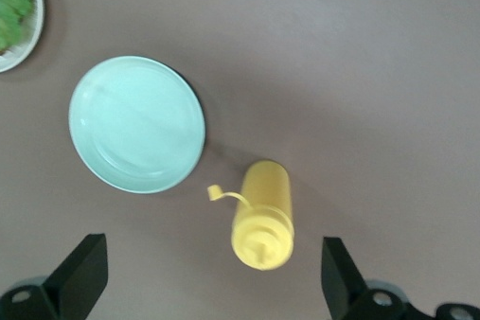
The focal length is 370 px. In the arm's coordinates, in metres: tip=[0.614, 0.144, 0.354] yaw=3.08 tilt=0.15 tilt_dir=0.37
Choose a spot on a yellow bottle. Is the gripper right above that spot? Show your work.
Yellow bottle: at (263, 229)
Spot straight below the gripper: (265, 110)
Error right in the image ≈ 0.009 m
Error up in the image ≈ -0.093 m
Image right, in the arm's axes = (cos(yaw), sin(yaw)) = (cos(3.08), sin(3.08)) = (-0.998, 0.062)
Image up, in the arm's axes = (-sin(yaw), cos(yaw)) = (-0.062, -0.998)
Move = error right · image right + error up · image up = 0.009 · (-0.998, 0.062) + (-0.093) · (-0.062, -0.998) = (-0.003, 0.093) m
Goal = tip + move = (0.614, 0.144) + (-0.003, 0.093) = (0.611, 0.237) m
Length of the move = √((-0.003)² + 0.093²) = 0.093 m
Lined up (within 0.02 m)? 0.093 ≥ 0.02, so no
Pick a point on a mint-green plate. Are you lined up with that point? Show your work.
Mint-green plate: at (137, 127)
Spot straight below the gripper: (265, 110)
Error right in the image ≈ -0.186 m
Error up in the image ≈ -0.026 m
Image right, in the arm's axes = (cos(yaw), sin(yaw)) = (cos(3.08), sin(3.08)) = (-0.998, 0.062)
Image up, in the arm's axes = (-sin(yaw), cos(yaw)) = (-0.062, -0.998)
Move = error right · image right + error up · image up = -0.186 · (-0.998, 0.062) + (-0.026) · (-0.062, -0.998) = (0.187, 0.014) m
Goal = tip + move = (0.614, 0.144) + (0.187, 0.014) = (0.801, 0.158) m
Length of the move = √(0.187² + 0.014²) = 0.188 m
Lined up (within 0.02 m)? 0.188 ≥ 0.02, so no
